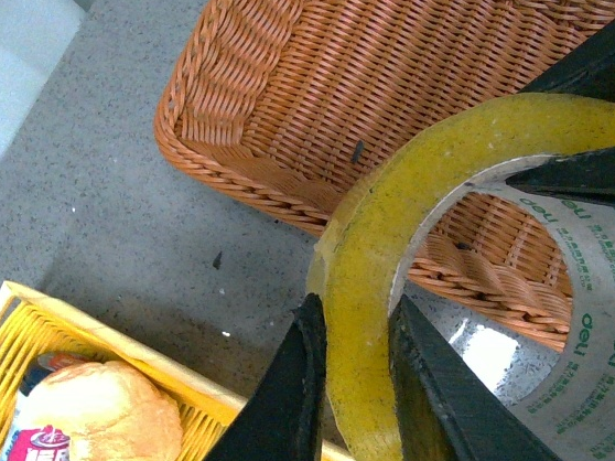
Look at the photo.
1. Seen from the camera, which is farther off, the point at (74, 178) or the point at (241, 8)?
the point at (74, 178)
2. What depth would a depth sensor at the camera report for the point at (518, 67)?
It's 289 millimetres away.
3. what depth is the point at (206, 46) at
Roughly 276 millimetres from the viewpoint.
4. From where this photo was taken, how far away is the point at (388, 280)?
It's roughly 94 millimetres from the lens.
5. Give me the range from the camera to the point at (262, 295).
304 millimetres, roughly.
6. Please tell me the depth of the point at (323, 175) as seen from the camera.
I'd say 300 millimetres.
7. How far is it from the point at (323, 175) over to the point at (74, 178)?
Estimated: 202 millimetres.
